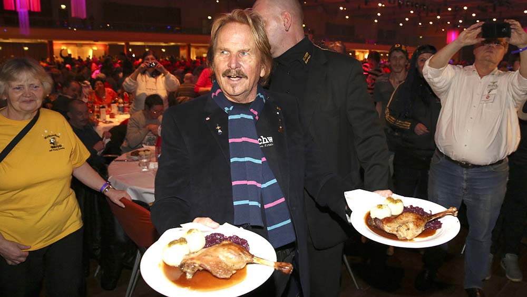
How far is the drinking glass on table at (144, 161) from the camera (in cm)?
378.7
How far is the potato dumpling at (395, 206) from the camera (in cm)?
171.3
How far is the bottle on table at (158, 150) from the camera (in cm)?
379.9
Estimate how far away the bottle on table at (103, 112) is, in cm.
646.5
